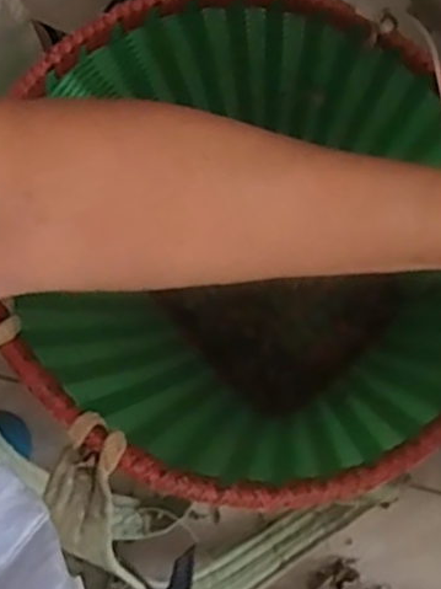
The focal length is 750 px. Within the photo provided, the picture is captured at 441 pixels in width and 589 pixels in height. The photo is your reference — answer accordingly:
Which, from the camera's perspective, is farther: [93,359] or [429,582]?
[429,582]

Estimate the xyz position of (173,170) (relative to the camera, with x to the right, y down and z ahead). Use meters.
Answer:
(-0.016, -0.043, 0.259)

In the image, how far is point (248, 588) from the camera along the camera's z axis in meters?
0.698

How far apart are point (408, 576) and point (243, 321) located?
0.891 ft

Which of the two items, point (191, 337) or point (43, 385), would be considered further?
point (191, 337)

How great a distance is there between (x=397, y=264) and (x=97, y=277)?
0.386 ft

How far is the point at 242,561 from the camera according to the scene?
71.2 centimetres

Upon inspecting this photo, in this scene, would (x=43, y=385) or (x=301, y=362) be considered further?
(x=301, y=362)

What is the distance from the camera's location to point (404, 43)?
460 mm

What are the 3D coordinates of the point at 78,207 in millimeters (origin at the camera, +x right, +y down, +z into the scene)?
(-48, -30, 257)

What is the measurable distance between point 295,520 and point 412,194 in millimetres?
513

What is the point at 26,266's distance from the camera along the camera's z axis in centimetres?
26.5

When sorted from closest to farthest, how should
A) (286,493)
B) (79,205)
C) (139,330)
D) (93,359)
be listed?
(79,205) < (286,493) < (93,359) < (139,330)

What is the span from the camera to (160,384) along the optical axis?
596mm

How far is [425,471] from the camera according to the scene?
2.420ft

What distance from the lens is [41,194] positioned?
252 millimetres

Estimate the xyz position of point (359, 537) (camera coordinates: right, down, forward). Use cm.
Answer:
(13.0, 21.9, 73.1)

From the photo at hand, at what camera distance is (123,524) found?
0.704 metres

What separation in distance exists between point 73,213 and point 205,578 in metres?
0.502

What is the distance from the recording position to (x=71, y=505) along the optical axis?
436mm

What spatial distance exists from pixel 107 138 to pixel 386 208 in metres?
0.107

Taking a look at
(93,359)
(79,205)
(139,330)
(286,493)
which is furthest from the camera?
(139,330)

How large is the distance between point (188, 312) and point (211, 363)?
0.058 m
